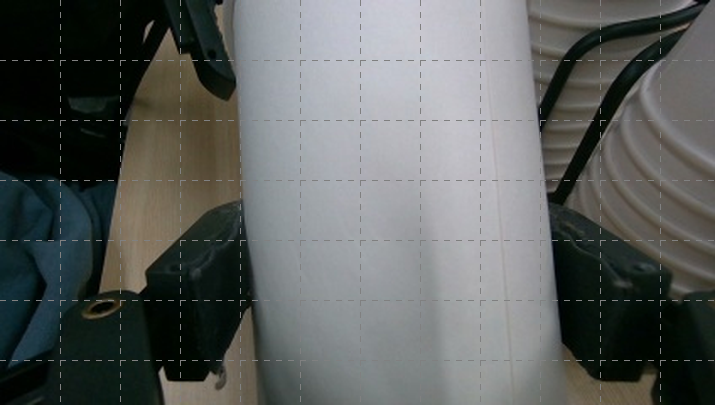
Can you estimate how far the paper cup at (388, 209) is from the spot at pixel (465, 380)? 0.03 meters.
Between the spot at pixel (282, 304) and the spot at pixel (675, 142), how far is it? 0.13 meters.
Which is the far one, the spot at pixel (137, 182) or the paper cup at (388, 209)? The spot at pixel (137, 182).
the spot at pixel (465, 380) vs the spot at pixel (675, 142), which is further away The spot at pixel (675, 142).
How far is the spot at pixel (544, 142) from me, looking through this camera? 0.21 meters.
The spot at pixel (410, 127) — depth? 0.06 meters.
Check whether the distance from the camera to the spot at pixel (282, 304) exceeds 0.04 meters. Yes.
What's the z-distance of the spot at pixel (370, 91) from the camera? 0.06 meters.
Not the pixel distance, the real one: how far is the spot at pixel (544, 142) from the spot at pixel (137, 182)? 0.29 meters.
